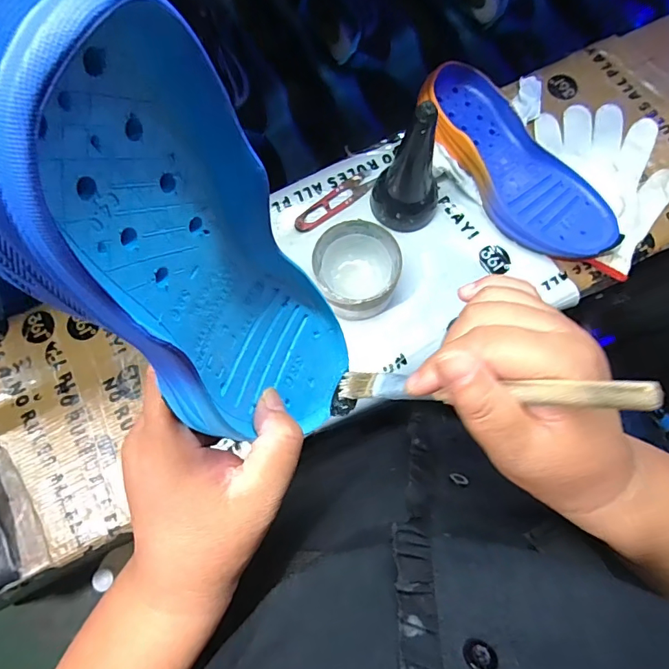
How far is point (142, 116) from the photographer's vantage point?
12.6 centimetres

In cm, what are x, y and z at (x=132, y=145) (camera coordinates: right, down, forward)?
(-5.6, -5.2, 12.7)

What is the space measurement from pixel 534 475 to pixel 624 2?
717 mm

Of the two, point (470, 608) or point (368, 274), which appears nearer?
point (470, 608)

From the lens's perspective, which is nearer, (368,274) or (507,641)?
(507,641)

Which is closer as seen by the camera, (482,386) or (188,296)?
(188,296)

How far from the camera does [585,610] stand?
0.628 ft

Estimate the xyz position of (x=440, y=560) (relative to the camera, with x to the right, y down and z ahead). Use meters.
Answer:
(0.046, 0.097, 0.197)

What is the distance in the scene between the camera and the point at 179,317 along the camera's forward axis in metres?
0.161

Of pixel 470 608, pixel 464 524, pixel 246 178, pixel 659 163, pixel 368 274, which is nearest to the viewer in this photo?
pixel 246 178

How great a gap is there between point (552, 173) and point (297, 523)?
0.421m

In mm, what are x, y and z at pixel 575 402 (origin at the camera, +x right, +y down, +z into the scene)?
(95, 27, 182)

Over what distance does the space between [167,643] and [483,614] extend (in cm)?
14.0

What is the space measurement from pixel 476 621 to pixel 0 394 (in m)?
0.474

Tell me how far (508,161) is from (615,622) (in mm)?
422

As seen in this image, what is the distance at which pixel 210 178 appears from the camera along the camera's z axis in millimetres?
151

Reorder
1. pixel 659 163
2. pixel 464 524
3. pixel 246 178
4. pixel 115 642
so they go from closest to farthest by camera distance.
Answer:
pixel 246 178 < pixel 115 642 < pixel 464 524 < pixel 659 163

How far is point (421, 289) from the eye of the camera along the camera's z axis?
47.0 cm

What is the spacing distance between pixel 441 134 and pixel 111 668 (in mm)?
490

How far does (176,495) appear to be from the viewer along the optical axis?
19.7cm

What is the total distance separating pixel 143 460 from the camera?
0.196m

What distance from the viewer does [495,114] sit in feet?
1.582

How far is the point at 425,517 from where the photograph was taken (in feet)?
0.852
